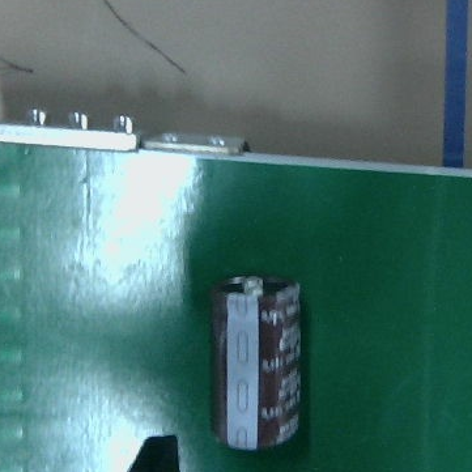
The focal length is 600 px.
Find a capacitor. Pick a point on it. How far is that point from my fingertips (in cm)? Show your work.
Where the fingertips would meet: pixel (358, 446), depth ~ 16.0 cm
Capacitor: pixel (254, 365), depth ~ 20.3 cm
Forward = object depth - fingertip depth = 20.3 - 16.0 = 4.3 cm
Right of the fingertips ~ -3.2 cm
Down from the fingertips ~ -1.2 cm
Distance = sqrt(forward**2 + right**2 + down**2) = sqrt(4.3**2 + (-3.2)**2 + (-1.2)**2) = 5.5 cm
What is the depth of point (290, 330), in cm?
20.6
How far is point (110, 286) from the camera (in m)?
0.206
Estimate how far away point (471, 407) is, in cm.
22.7
